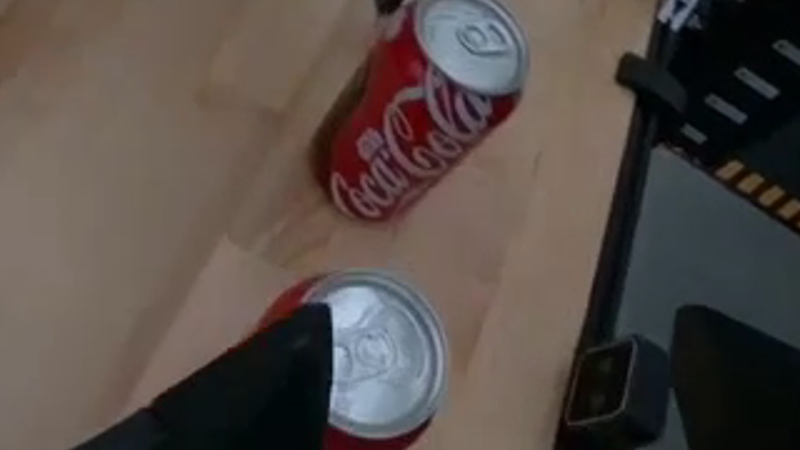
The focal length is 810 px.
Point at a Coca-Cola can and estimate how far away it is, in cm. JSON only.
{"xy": [431, 96], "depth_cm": 32.4}
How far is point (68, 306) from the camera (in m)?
0.34
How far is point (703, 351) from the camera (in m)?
0.10
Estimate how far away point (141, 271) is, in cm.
35.8
